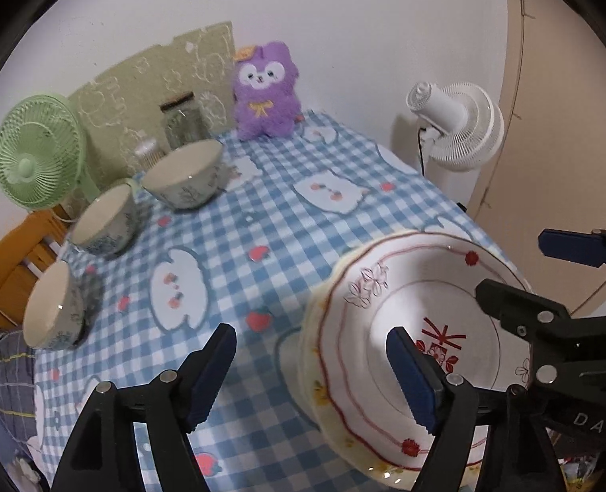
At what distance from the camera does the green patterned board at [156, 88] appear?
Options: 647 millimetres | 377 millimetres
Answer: 377 millimetres
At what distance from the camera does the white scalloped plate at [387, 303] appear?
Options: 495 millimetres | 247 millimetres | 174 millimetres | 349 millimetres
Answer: 174 millimetres
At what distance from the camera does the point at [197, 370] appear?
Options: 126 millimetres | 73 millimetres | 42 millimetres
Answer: 73 millimetres
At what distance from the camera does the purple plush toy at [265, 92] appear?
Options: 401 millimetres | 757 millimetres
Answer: 401 millimetres
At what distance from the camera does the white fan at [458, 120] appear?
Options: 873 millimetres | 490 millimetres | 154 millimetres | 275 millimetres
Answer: 490 millimetres
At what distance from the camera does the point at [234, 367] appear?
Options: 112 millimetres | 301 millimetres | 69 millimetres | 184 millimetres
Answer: 184 millimetres
